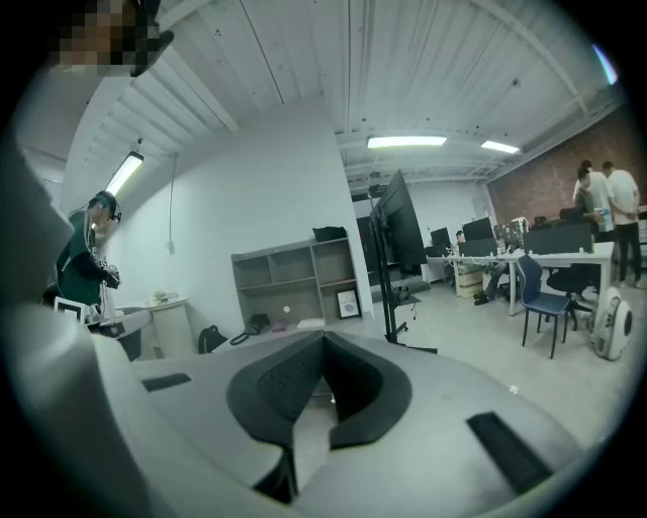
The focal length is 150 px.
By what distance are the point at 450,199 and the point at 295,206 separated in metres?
4.38

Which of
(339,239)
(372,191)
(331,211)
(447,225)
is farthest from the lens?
(447,225)

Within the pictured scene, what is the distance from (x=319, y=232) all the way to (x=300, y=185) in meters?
0.43

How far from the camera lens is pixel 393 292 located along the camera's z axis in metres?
1.48

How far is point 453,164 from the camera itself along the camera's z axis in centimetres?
244.6

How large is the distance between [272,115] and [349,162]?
162.8 cm

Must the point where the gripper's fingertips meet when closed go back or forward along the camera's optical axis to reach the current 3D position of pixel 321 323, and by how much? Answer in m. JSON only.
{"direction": "forward", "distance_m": 0.896}

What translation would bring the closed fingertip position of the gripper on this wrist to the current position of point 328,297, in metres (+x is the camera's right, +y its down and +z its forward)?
(0.018, 0.280, 0.994)

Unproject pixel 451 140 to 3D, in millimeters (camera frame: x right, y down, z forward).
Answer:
(2250, -2037, 1895)

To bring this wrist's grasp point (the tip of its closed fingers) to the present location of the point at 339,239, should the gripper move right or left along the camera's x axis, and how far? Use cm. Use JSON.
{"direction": "right", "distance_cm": 8.9}

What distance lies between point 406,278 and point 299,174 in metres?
3.69

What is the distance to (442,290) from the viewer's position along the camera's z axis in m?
2.94

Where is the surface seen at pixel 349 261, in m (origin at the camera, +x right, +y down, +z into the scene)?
(0.165, 0.062, 1.099)

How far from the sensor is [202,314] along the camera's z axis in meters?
1.15

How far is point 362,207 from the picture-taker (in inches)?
154.16

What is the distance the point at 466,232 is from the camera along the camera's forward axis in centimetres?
198.1

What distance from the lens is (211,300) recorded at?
115.3 cm

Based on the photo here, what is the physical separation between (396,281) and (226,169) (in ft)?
13.22

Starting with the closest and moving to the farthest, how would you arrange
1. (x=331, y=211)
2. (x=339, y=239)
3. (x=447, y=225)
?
1. (x=339, y=239)
2. (x=331, y=211)
3. (x=447, y=225)

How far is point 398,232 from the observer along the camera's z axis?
121.5cm

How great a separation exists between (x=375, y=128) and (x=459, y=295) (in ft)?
10.81

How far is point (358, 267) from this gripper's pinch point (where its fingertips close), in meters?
1.01

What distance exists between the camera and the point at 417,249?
3.252 feet

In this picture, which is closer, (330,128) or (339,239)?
(339,239)

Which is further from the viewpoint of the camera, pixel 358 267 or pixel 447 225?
pixel 447 225

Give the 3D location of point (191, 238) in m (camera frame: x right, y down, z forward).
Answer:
(-1.315, -0.143, 1.196)

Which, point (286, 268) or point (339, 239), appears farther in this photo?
point (286, 268)
